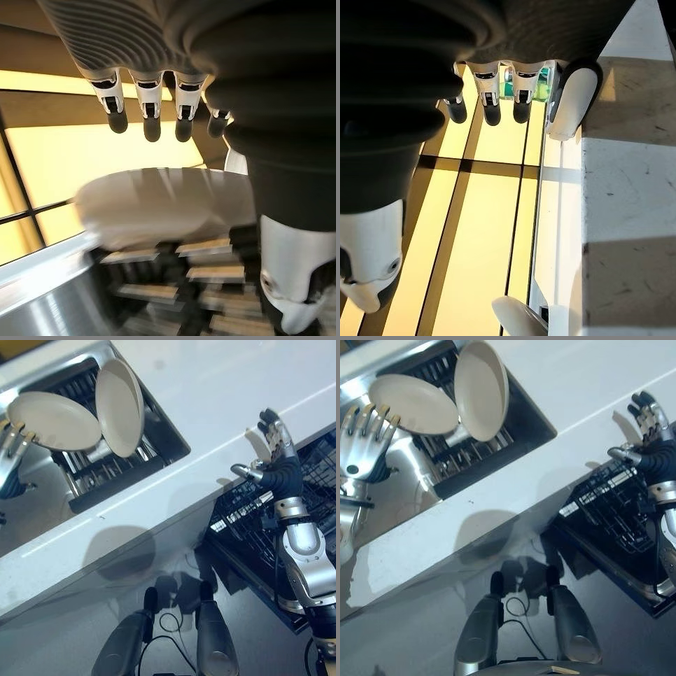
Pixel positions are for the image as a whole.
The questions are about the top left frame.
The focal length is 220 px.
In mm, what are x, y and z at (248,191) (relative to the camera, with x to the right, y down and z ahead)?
(41, 12, 113)

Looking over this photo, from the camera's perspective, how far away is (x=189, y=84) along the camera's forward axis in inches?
5.06

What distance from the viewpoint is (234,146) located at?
0.07 metres

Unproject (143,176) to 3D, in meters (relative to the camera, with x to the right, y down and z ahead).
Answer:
(-0.013, 0.005, 0.120)

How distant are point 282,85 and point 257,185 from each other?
2.8 centimetres

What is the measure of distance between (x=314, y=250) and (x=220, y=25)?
63 mm

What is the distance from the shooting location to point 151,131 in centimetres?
15.2

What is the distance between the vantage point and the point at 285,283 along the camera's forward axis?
7.1cm

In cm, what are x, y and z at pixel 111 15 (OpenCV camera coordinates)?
(-1.6, -4.2, 6.3)

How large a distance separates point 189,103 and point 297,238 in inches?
4.00

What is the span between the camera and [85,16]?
0.214 ft

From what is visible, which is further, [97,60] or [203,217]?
[203,217]

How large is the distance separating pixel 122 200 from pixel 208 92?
0.270ft

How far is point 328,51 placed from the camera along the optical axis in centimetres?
4.3

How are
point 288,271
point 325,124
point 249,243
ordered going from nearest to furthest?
point 325,124 → point 288,271 → point 249,243

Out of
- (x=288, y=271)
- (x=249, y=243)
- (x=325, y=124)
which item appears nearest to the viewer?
(x=325, y=124)

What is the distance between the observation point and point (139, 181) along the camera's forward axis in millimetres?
121

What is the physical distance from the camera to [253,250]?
11.7 cm

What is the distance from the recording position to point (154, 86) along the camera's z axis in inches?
5.00

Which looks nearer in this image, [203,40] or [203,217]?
[203,40]

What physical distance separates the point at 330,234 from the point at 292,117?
0.111 ft

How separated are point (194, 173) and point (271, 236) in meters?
0.05
